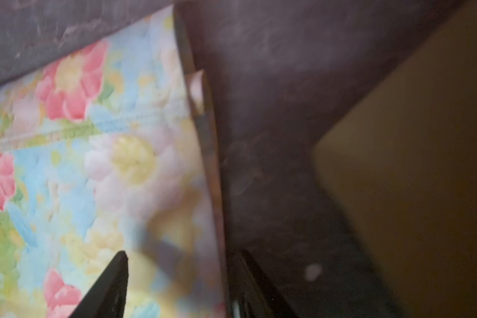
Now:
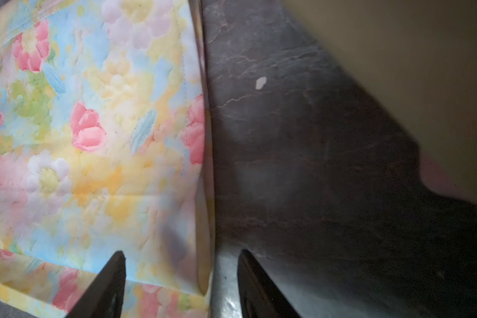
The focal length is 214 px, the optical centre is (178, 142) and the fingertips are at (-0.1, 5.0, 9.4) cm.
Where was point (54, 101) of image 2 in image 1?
[23, 253]
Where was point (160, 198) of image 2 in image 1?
out of view
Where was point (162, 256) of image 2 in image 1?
out of view
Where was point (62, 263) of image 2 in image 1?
out of view
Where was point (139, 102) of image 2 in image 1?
[135, 286]
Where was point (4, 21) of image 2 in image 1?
out of view
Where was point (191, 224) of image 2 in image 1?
out of view
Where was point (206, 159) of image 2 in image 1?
out of view
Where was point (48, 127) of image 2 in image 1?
[16, 283]
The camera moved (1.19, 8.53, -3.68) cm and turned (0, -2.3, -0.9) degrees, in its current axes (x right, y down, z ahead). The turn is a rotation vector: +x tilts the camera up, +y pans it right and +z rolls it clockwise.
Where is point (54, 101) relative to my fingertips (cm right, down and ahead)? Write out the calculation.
In image 1: (23, 253)
Lens distortion: small
Without the rotation = (23, 253) rotated by (0, 2.3, 0.9) degrees = (34, 248)
Shift in y = 248 - 101 = 147 px
Pixels from centre = 248 - 142 = 106 px
Depth = (focal length * move down - pixels from centre * move ahead) / shift = (214 * 8.53 - 106 * (-3.68)) / 147 = (1825.42 - (-390.08)) / 147 = 2215.5 / 147 = 15.1 cm
Right of the camera ≈ -8.8 cm
Down from the camera ≈ -2.7 cm
Offset = (right, down, depth) - fingertips = (-8.8, -2.7, 15.1) - (-0.1, 5.0, 9.4) = (-8.7, -7.7, 5.7) cm
Between the fingers? no
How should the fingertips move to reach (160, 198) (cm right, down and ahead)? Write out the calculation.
In image 1: out of view, so can't triangulate
Depth ≈ 12.3 cm
Right of the camera ≈ -1.0 cm
Down from the camera ≈ 3.0 cm
Offset = (right, down, depth) - fingertips = (-1.0, 3.0, 12.3) - (-0.1, 5.0, 9.4) = (-0.9, -2.0, 2.9) cm
Between the fingers? no
